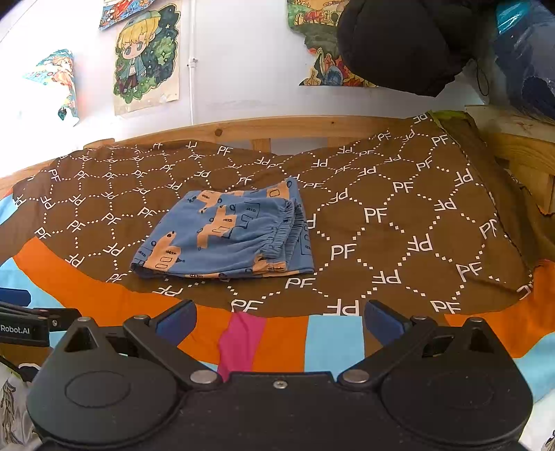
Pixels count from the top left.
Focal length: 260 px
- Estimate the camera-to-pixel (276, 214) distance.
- 0.344 m
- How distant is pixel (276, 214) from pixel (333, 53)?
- 0.513 m
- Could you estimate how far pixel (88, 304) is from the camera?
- 0.249 m
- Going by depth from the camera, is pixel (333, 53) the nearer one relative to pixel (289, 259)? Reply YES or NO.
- NO
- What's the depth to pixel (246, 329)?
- 0.223 m
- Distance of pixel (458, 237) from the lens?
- 0.255 m
